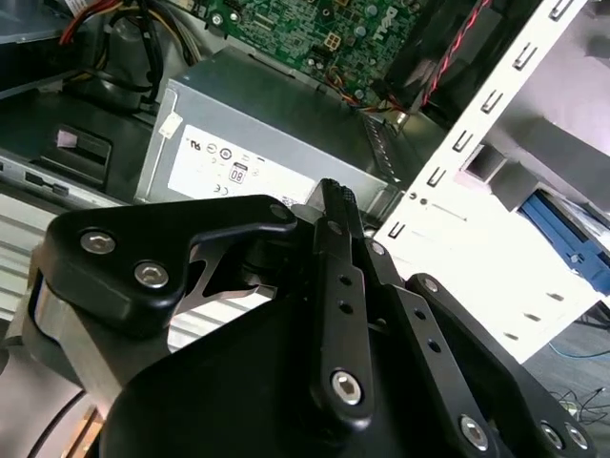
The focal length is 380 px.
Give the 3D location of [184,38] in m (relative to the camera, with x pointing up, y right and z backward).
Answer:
(0.149, -0.095, -0.297)

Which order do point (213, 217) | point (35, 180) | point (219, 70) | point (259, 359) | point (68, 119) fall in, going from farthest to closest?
point (68, 119) → point (219, 70) → point (35, 180) → point (213, 217) → point (259, 359)

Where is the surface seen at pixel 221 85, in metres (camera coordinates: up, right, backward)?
(0.082, -0.048, -0.219)

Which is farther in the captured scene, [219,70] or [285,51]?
[285,51]

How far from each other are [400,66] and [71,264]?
241mm

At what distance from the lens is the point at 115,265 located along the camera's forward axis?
0.072 meters

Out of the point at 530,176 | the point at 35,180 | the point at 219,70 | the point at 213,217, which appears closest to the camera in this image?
the point at 213,217

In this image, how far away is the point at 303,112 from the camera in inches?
10.08

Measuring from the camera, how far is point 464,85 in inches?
7.35

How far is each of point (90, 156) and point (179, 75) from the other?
0.239 ft

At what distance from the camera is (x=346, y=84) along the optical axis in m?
0.321

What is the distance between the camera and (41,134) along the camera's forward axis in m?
0.263

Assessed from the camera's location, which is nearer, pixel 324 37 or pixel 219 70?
pixel 219 70

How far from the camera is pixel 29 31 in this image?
25.0 centimetres

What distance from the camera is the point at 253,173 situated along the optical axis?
0.216 metres

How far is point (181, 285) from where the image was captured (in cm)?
7.5

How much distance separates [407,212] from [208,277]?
13.8 centimetres

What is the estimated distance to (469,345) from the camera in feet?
0.324

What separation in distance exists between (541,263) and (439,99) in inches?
13.36

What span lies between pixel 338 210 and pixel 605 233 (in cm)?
31.9

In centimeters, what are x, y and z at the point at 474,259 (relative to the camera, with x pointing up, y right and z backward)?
(-3.7, 19.8, -43.7)

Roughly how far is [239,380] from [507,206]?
0.359 m

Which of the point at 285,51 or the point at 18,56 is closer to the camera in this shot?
the point at 18,56
